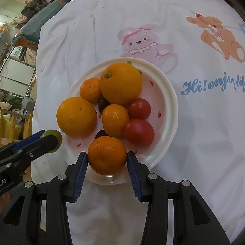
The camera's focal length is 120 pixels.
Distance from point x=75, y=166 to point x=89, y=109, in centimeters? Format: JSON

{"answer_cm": 9.7}

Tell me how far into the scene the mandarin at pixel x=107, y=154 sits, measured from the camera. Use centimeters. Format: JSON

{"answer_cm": 10.5}

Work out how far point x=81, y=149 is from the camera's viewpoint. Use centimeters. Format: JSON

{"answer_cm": 18.1}

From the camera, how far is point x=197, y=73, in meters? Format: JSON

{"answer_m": 0.125}

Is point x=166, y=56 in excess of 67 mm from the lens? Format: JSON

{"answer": true}

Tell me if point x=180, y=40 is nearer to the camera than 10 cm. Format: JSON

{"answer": false}

